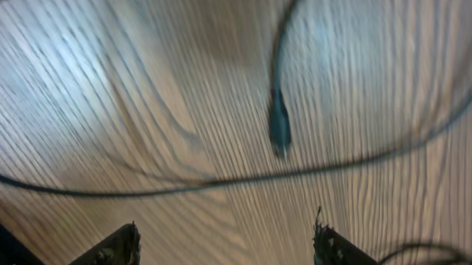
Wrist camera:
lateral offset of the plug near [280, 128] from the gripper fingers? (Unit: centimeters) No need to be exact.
Right by 3 centimeters
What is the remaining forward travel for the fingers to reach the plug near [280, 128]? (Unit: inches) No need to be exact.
4 inches
